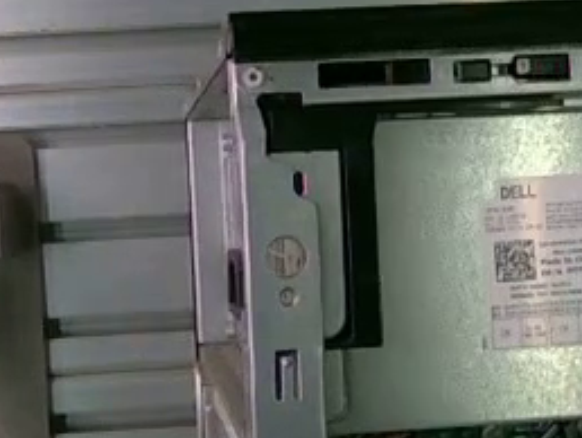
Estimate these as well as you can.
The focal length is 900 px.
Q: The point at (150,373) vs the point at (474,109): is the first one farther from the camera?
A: Yep.
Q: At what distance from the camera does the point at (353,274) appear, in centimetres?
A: 21.1
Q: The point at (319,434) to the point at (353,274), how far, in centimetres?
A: 3.7
